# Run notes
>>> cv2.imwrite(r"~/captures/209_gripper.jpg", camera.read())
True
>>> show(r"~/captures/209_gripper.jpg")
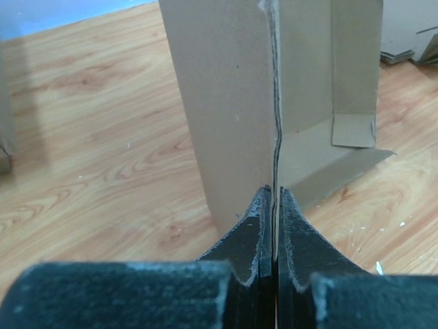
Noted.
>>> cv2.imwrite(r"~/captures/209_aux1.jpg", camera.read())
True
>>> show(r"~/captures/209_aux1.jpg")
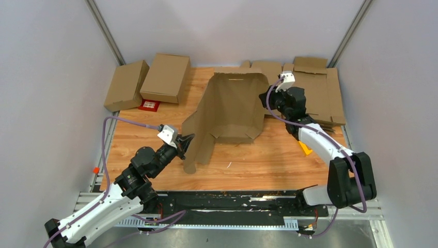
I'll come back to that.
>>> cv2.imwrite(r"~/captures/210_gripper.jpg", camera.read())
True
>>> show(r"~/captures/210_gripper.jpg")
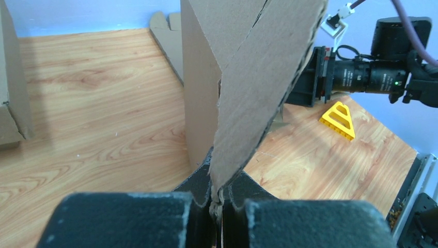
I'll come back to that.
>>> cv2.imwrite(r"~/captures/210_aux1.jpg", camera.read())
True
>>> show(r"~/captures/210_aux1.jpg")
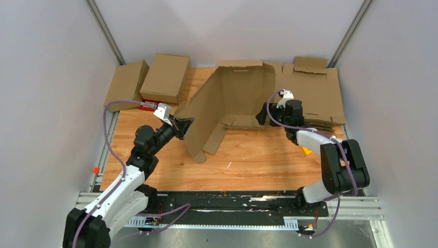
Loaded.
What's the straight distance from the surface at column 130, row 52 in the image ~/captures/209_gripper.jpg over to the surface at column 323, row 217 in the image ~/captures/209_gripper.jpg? Approximately 38.7 centimetres
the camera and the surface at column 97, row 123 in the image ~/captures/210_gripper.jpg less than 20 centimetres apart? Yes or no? No
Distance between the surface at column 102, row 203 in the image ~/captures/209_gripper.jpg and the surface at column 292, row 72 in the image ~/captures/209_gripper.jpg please Approximately 25.4 centimetres
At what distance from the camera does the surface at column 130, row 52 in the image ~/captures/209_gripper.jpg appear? Approximately 57.7 centimetres
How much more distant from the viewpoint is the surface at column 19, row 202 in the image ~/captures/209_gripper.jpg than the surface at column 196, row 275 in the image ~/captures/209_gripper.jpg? Approximately 38.5 centimetres
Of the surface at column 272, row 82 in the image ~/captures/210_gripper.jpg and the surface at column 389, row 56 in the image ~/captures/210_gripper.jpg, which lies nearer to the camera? The surface at column 272, row 82 in the image ~/captures/210_gripper.jpg
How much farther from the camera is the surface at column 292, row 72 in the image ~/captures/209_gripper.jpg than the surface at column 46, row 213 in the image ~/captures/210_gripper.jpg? 13.2 centimetres
